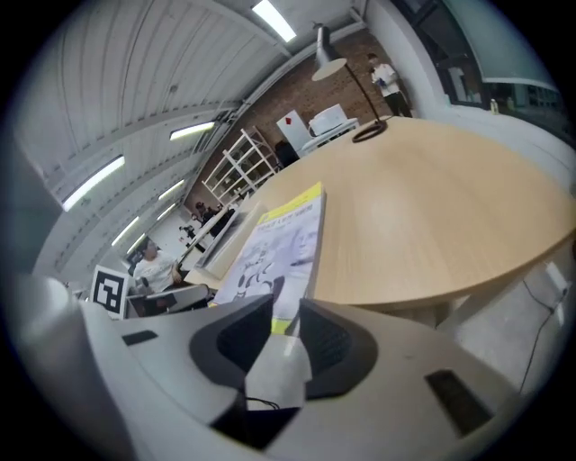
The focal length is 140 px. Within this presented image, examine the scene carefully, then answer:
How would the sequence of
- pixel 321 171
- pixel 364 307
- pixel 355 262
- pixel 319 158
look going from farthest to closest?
pixel 319 158, pixel 321 171, pixel 355 262, pixel 364 307

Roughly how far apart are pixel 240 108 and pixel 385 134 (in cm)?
415.9

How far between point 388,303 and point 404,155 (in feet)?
0.927

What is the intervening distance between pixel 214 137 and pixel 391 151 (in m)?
4.973

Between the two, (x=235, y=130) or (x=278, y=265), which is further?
(x=235, y=130)

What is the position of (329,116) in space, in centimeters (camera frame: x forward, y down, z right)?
(137.7, -143.1, 55.5)

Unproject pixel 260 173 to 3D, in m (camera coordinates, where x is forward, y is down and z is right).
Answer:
(4.404, -1.931, -0.870)

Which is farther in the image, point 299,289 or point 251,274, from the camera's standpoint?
point 251,274

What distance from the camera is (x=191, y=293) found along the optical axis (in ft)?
0.575

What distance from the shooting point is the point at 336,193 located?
26.0cm

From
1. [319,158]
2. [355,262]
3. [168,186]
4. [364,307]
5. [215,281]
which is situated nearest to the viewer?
[364,307]

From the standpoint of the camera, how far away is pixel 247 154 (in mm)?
3482

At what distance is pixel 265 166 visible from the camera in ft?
13.617

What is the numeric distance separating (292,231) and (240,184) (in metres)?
4.931

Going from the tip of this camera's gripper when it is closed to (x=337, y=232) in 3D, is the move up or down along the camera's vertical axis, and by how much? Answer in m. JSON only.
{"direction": "up", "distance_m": 0.049}

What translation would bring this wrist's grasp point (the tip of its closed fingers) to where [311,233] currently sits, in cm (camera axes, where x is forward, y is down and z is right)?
(8.1, -4.7, 4.3)

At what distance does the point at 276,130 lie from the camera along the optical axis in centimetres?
334.6

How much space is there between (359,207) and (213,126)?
454.0 cm

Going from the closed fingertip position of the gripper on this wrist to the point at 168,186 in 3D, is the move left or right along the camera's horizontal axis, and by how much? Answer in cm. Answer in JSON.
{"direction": "left", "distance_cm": 477.7}

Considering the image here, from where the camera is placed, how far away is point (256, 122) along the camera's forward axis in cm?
332.4

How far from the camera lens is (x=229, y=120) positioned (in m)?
3.132

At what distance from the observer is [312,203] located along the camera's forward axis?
0.808 feet

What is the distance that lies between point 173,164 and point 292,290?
4932 millimetres

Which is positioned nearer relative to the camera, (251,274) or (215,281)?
(251,274)

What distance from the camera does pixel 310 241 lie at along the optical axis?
177 mm

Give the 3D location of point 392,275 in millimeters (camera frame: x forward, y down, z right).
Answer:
(95, 40, 92)

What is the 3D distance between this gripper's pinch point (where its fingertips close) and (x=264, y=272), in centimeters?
8.8
